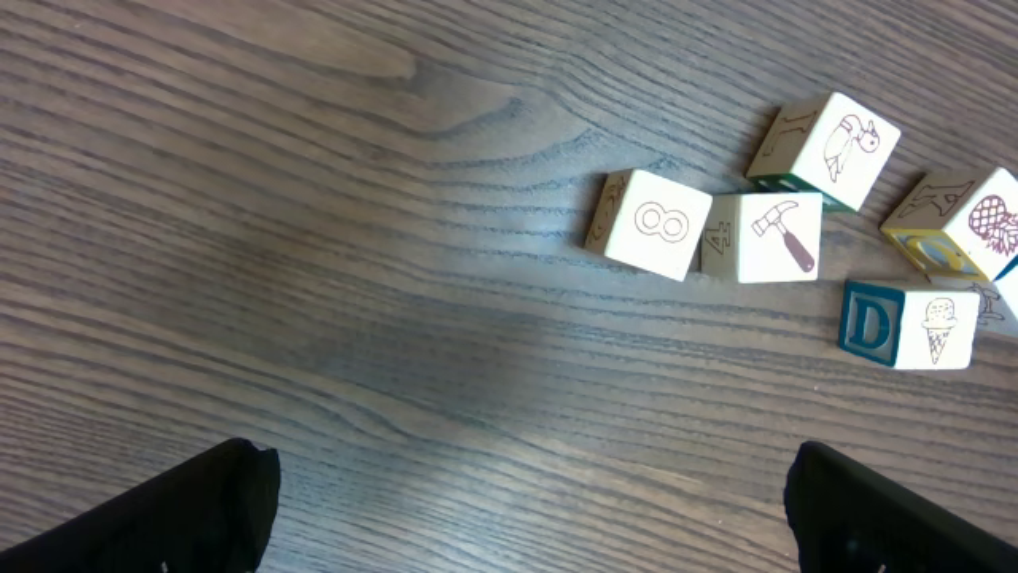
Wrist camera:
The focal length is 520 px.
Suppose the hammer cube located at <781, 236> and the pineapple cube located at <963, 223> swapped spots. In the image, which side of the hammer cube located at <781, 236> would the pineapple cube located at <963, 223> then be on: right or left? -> Left.
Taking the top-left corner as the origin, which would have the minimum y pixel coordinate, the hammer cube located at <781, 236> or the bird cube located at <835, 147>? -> The bird cube.
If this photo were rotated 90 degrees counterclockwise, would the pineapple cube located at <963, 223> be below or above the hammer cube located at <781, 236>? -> Above.
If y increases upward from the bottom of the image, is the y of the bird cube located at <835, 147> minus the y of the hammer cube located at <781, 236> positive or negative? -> Positive.
